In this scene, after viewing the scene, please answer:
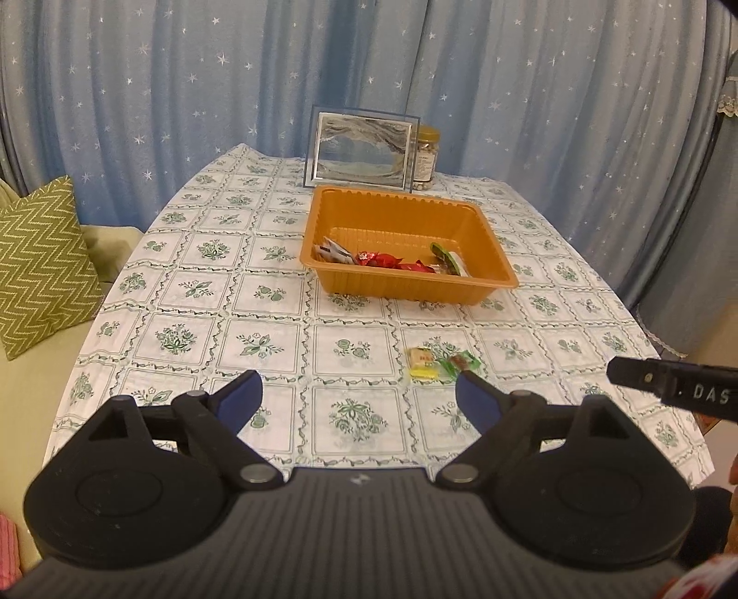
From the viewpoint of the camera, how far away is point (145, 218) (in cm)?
90.2

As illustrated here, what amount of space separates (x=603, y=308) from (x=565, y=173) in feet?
2.224

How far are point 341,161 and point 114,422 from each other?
64.4cm

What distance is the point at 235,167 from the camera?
715mm

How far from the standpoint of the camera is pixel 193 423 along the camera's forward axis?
0.246 feet

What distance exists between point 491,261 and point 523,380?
17.8 cm

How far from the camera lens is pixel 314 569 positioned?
38 mm

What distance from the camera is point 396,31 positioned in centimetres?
62.4

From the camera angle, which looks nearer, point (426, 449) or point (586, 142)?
point (426, 449)

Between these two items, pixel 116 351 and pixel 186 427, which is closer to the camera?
pixel 186 427

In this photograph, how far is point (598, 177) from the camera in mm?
872

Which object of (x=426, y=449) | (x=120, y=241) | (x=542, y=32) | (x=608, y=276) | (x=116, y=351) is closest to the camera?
(x=426, y=449)

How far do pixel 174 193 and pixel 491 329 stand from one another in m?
0.928

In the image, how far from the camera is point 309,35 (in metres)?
0.656

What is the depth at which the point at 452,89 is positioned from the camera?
0.794 metres

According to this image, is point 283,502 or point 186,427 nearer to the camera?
point 283,502

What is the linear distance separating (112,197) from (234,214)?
705mm

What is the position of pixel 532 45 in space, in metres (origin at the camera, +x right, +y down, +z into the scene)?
(0.453, -0.646, 0.644)

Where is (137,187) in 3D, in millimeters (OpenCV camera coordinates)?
(-657, -309, 833)

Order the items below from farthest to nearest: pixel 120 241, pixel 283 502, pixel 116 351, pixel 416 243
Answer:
pixel 120 241
pixel 416 243
pixel 116 351
pixel 283 502

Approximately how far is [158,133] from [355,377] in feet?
2.837

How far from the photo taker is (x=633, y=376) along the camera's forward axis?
0.151 meters

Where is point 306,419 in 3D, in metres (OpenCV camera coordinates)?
(-0.048, 0.116, 0.297)
